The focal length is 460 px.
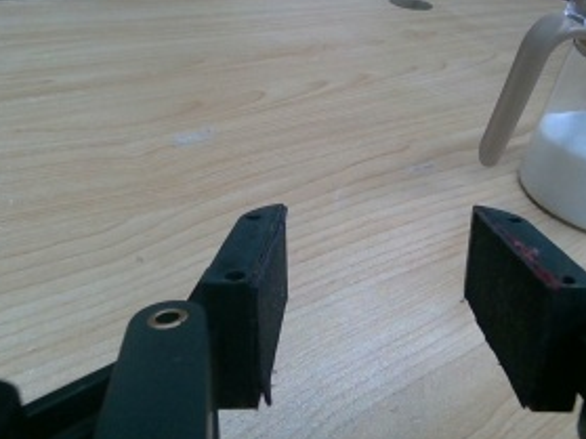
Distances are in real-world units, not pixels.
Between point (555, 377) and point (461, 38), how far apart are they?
0.42 metres

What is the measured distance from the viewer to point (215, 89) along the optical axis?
0.998ft

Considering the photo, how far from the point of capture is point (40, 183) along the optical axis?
21.9cm

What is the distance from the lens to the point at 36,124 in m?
0.26

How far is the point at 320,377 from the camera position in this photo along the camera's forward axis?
0.15m

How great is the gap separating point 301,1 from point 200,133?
28.3cm

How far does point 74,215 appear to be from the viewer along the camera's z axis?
204mm

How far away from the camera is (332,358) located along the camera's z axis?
0.505ft

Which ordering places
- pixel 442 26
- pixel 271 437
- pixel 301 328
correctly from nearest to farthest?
pixel 271 437 → pixel 301 328 → pixel 442 26

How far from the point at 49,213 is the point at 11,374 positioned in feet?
0.26

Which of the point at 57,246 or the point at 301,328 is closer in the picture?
the point at 301,328

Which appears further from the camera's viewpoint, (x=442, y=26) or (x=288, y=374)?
(x=442, y=26)

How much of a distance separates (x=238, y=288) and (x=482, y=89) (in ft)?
1.05

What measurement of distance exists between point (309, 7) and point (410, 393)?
1.358 ft

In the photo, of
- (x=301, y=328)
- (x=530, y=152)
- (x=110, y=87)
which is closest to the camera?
(x=301, y=328)

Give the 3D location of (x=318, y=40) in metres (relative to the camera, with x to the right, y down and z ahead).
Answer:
(0.022, -0.152, 0.386)

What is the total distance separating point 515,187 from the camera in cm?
23.6

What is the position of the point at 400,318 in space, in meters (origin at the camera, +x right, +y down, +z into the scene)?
(0.040, 0.037, 0.167)

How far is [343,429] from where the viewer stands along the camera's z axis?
0.14m

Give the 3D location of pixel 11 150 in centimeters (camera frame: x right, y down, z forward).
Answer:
(-13.9, -3.5, 23.9)

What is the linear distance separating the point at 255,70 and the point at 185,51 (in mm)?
58

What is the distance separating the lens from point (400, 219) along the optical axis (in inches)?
8.32

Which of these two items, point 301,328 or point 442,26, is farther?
point 442,26
